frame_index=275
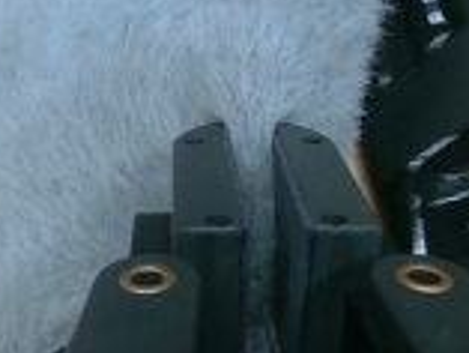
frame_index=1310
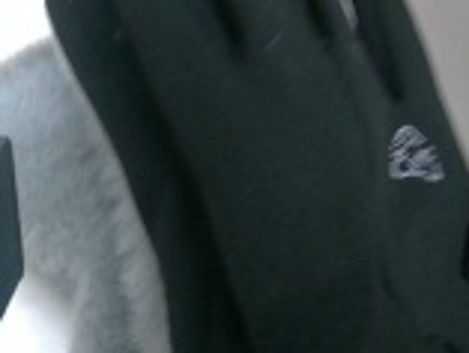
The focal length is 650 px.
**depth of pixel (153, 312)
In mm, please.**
About 199 millimeters.

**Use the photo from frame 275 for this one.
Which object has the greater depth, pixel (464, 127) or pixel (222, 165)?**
Farther: pixel (464, 127)

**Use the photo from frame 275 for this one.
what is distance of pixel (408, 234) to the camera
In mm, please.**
Estimated at 155 millimeters.

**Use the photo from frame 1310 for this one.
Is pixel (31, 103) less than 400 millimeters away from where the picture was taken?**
Yes

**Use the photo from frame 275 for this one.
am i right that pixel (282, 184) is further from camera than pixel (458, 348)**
Yes

